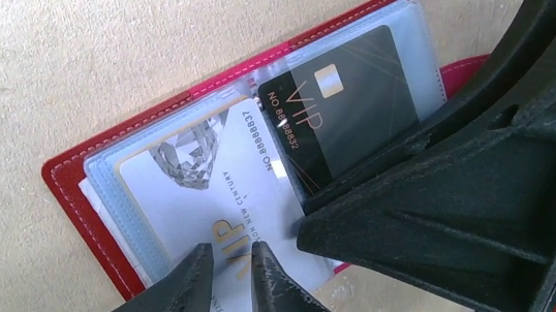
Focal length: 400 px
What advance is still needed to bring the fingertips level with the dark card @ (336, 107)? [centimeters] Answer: Looks like 4.5 cm.
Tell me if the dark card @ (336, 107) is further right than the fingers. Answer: Yes
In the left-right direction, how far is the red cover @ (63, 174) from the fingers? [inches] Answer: Something like 2.3 in left.
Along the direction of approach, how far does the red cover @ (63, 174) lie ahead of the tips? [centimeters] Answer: Roughly 1.6 cm.
